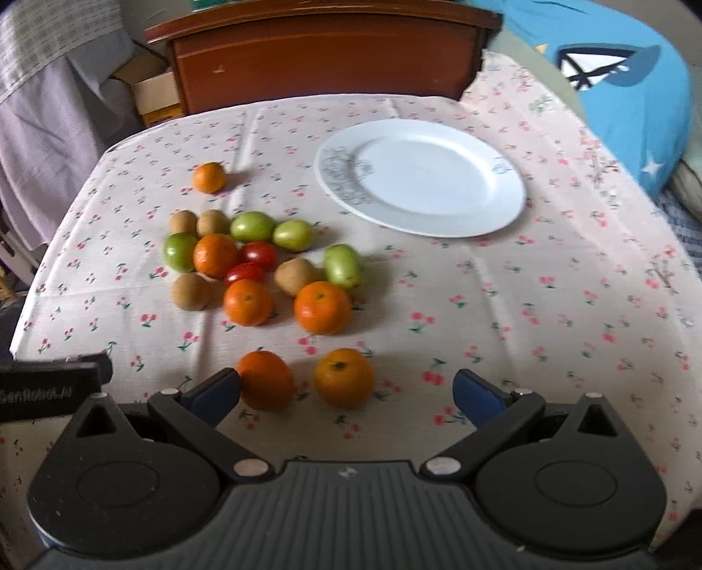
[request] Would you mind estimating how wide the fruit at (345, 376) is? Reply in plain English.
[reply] Around 31 millimeters across.
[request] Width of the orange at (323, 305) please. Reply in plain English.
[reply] It measures about 34 millimeters.
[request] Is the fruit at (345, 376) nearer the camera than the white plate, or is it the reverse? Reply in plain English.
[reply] The fruit, by the look of it.
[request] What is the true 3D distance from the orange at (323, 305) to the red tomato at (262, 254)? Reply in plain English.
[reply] roughly 70 millimeters
